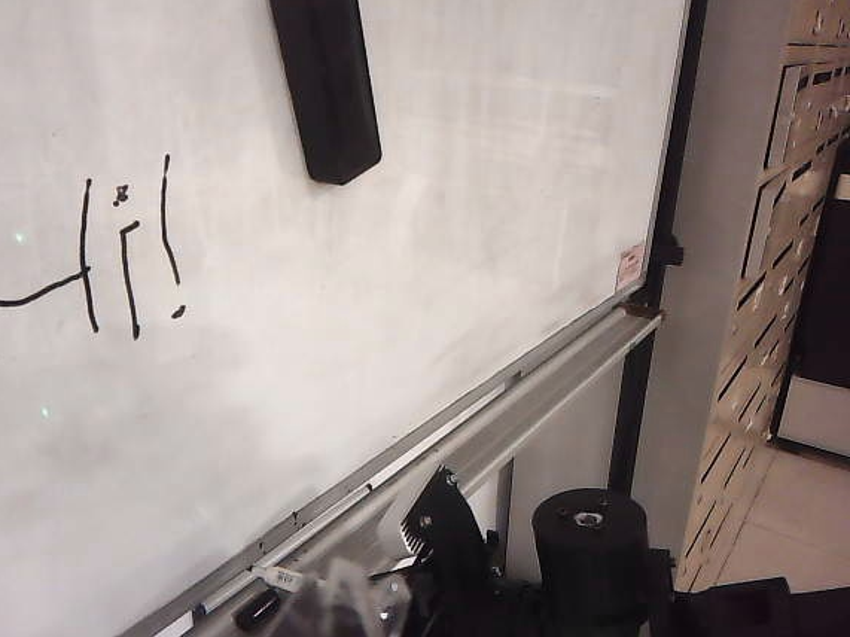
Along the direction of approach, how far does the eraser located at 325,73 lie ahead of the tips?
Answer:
0.366 metres.
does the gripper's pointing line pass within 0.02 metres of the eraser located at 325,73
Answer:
No.
